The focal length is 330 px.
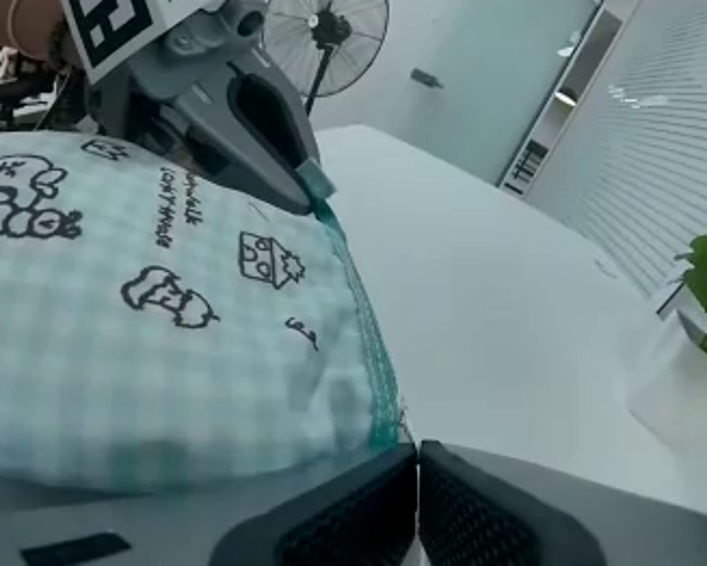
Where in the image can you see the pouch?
(117, 310)

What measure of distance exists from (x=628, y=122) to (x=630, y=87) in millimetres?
181

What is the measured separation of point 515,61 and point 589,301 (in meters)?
2.17

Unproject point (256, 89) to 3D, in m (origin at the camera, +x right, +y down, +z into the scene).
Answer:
(-0.067, -0.125, 0.199)

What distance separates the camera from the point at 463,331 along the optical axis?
0.597 ft

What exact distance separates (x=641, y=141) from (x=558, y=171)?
0.47m

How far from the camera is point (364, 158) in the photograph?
0.42 metres

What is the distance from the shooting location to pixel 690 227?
367 millimetres

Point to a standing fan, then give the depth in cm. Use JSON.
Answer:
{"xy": [321, 7], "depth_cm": 142.3}

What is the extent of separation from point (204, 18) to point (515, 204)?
0.59 m

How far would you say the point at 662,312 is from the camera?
37.9cm

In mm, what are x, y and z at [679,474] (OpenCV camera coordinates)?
(194, 122, 122)

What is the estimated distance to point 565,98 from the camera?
1728 mm

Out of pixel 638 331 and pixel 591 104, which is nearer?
pixel 638 331

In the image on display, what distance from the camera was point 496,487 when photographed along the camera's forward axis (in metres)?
0.07

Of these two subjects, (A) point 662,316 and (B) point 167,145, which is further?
(A) point 662,316

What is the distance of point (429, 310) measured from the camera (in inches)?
7.43

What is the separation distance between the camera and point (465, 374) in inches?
6.01

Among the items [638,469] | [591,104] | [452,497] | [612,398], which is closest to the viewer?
[452,497]
